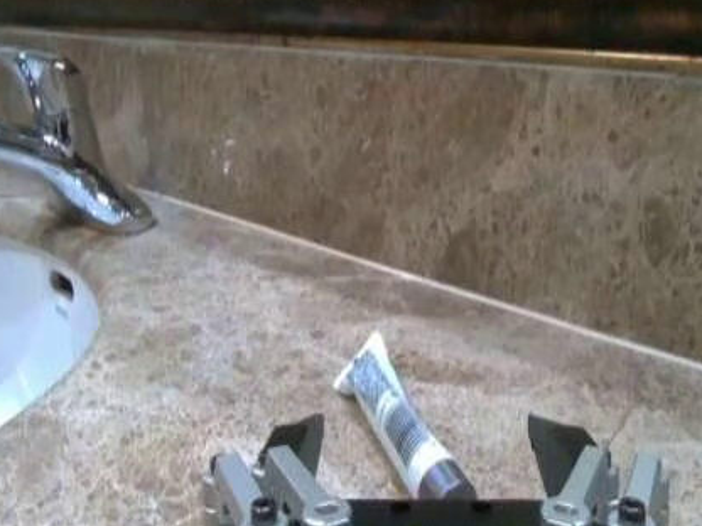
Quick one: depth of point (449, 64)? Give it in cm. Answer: From where the picture was taken, point (449, 64) is about 36.5 centimeters away.
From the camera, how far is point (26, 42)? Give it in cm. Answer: Looking through the camera, point (26, 42) is about 78.0 centimeters away.
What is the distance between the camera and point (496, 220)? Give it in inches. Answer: The depth of point (496, 220) is 14.3 inches.
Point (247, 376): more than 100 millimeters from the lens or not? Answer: yes
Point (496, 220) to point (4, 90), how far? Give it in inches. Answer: The 3D distance between point (496, 220) and point (4, 90) comes to 31.5 inches.
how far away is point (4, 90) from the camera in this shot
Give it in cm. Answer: Seen from the camera, point (4, 90) lies at a depth of 85.6 centimeters.
